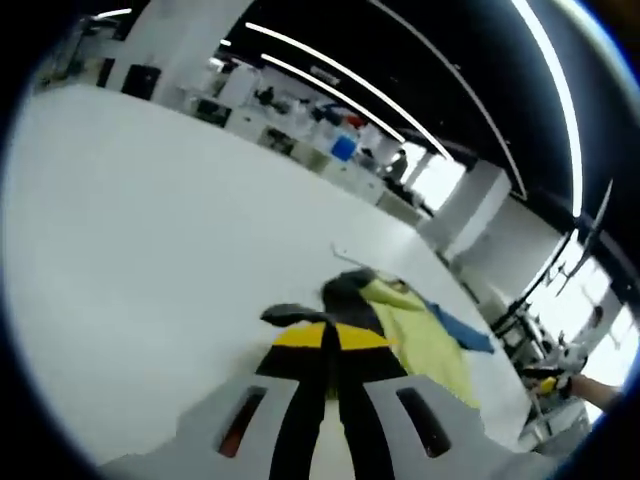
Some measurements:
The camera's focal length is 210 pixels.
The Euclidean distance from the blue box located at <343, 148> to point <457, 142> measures 336 cm.
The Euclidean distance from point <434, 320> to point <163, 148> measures 80 cm.
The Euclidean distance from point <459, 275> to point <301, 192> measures 401 cm.
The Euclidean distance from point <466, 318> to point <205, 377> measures 73 cm.
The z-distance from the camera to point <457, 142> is 384 cm.
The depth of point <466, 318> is 56 cm.
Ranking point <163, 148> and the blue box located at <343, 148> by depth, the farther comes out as the blue box located at <343, 148>.
